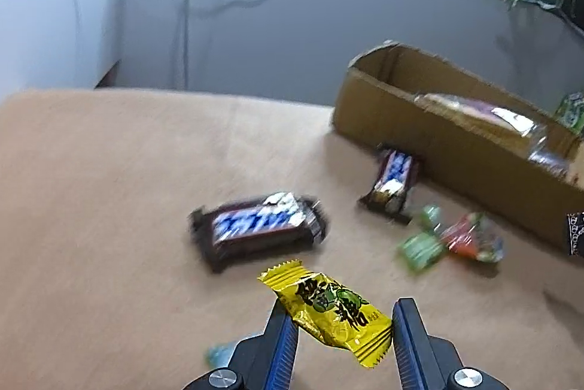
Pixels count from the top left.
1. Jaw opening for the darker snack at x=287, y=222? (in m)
Maybe 0.032 m.
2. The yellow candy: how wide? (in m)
0.018 m or so.
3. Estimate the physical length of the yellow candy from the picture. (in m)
About 0.047 m, I think.
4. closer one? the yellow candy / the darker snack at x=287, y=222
The closer one is the yellow candy.
